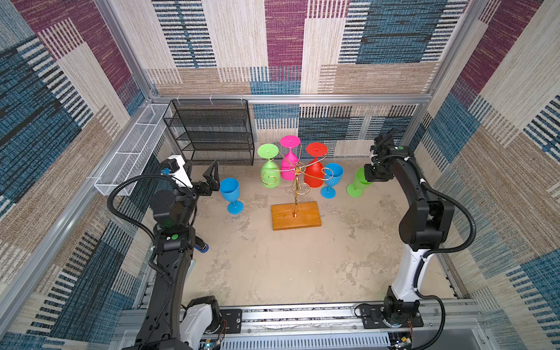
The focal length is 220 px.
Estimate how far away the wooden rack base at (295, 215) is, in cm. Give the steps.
Endpoints: (271, 217), (319, 213)
True size ≈ 22.0 cm
Apparent size = √((319 − 271)² + (217 − 213)²) = 48 px
Depth = focal length × true size / apparent size = 220 × 22.0 / 48 = 100.8 cm
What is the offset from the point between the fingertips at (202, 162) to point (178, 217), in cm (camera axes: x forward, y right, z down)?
-13.6, -1.0, 14.7
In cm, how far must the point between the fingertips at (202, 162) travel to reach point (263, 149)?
22.0
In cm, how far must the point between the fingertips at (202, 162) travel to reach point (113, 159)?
29.3
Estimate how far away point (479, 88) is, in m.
0.73
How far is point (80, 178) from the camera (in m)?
0.62
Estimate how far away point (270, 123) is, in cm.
109.2
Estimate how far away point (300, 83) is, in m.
0.93
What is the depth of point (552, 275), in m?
0.55
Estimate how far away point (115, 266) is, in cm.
74.9
